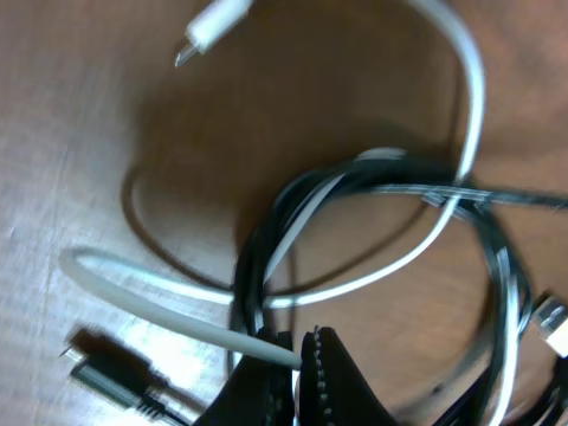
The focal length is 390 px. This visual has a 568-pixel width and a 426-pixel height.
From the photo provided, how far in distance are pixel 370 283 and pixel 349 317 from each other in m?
0.01

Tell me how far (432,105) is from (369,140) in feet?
0.08

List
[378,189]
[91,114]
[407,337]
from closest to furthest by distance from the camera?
[91,114], [378,189], [407,337]

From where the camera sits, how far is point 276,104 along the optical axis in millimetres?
115

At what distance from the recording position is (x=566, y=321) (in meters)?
0.17

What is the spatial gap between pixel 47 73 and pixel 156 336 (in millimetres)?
83

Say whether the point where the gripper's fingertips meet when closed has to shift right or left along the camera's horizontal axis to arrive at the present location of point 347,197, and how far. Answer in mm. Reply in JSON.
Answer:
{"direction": "right", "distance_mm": 18}

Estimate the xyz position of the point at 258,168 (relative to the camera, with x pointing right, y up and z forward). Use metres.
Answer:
(-0.008, 0.014, 0.119)

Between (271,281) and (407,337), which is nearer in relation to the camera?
(271,281)

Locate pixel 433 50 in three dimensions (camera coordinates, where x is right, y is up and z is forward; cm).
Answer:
(4.8, 5.2, 12.1)

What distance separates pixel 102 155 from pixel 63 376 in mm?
72

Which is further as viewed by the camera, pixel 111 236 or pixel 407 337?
pixel 407 337

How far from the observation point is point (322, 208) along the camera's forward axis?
0.407 ft

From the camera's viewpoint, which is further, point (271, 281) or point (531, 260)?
point (531, 260)

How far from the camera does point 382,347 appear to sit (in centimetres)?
14.8

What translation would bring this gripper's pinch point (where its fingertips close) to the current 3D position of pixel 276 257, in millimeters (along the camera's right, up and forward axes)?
(-5, 20, 27)

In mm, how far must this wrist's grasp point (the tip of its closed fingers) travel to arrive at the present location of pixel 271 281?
35

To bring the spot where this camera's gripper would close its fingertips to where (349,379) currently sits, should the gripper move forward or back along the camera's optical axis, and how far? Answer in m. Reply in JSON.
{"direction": "back", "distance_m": 0.028}

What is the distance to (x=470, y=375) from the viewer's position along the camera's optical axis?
16.3 cm

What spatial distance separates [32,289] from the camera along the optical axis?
0.11m

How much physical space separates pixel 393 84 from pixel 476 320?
0.10 metres

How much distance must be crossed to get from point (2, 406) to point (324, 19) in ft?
0.50

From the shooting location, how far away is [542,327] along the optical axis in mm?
165

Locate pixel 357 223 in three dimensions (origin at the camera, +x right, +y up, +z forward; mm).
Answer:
(25, -3, 130)

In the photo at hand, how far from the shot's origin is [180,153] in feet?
0.37

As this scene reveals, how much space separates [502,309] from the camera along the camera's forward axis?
0.15 metres

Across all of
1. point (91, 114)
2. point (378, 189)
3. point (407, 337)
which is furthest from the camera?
point (407, 337)
